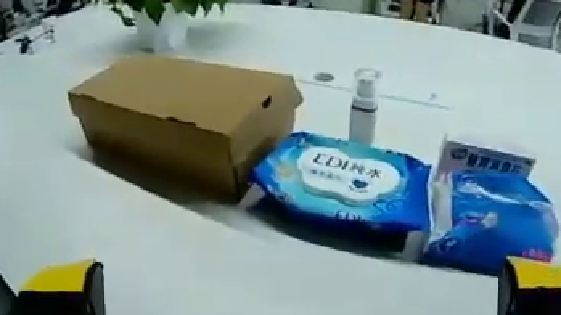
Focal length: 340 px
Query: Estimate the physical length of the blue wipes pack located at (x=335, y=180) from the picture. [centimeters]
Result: 17.6
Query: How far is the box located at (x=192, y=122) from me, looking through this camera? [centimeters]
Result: 33.4
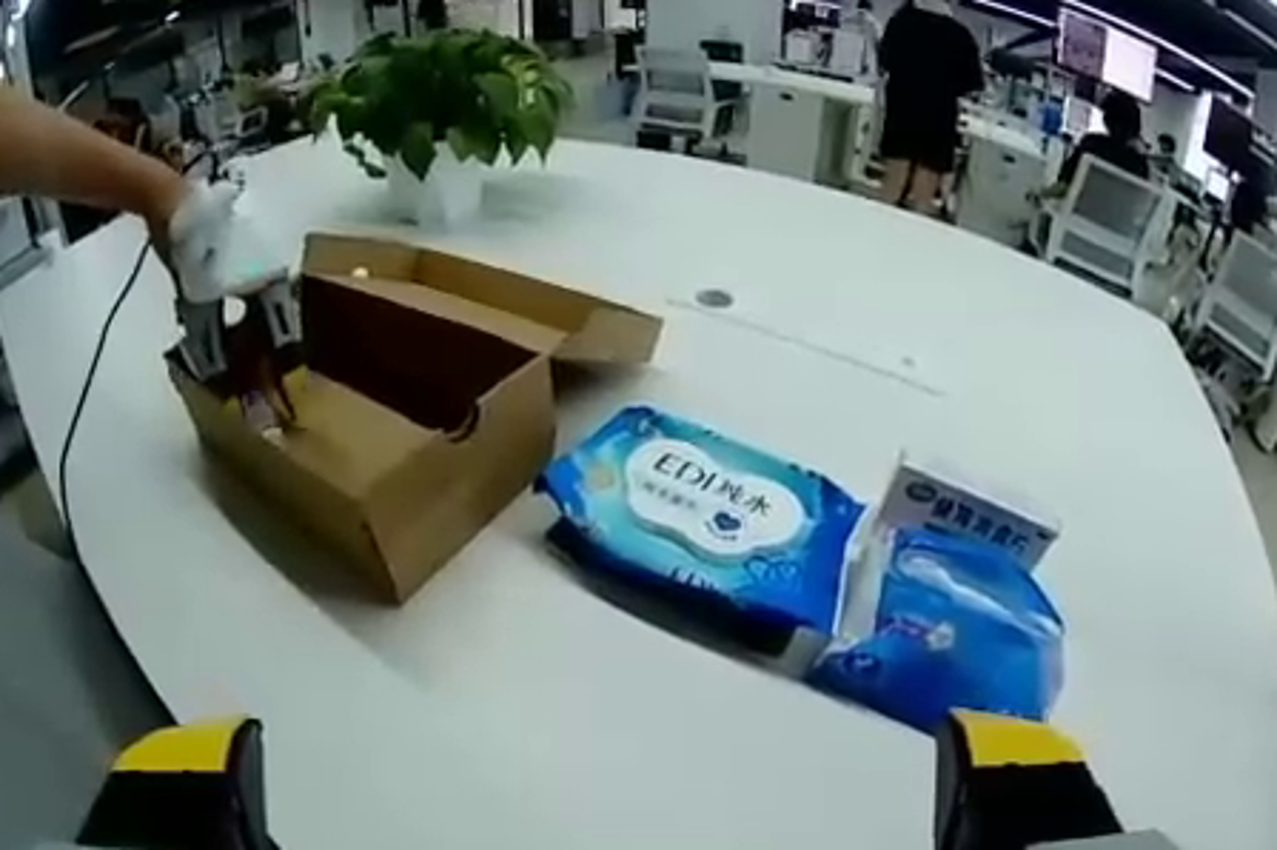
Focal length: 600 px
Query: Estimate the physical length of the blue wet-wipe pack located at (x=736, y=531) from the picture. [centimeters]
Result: 17.6
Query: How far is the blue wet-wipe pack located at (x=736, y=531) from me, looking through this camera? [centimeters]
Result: 32.1
